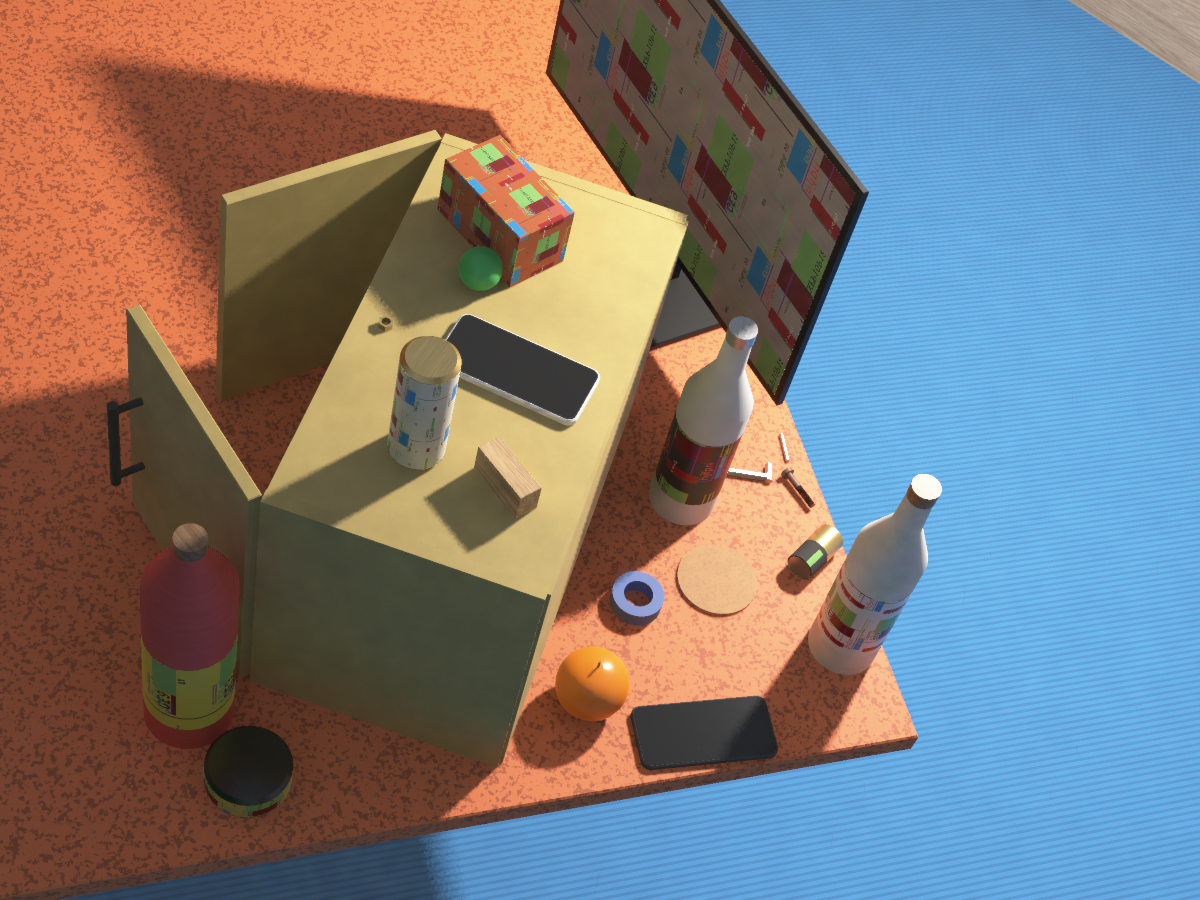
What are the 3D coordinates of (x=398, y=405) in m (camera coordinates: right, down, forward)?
(-0.175, -0.039, 1.684)

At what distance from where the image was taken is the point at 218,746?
1.867 meters

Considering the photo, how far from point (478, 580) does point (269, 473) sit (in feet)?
1.608

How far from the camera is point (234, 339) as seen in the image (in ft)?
6.793

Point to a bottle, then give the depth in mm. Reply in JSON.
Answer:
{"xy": [705, 431], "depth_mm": 2022}

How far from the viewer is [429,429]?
5.557 feet

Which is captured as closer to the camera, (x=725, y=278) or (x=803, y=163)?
(x=803, y=163)

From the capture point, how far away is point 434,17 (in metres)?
2.577

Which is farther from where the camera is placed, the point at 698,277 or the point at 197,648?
the point at 698,277

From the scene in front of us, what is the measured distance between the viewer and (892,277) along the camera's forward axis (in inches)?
135.58

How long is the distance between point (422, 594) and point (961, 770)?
1375 millimetres

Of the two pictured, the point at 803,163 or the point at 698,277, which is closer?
the point at 803,163

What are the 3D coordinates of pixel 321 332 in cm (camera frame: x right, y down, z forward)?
(-30.9, -13.0, 214.8)

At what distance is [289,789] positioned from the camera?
6.174 feet

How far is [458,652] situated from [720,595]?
40.9 cm

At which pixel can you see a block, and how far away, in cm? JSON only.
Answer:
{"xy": [507, 477], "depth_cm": 171.8}

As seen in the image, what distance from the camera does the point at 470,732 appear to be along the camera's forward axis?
1904mm

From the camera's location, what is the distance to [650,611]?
206.2 cm

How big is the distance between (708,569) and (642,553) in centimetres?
7.5
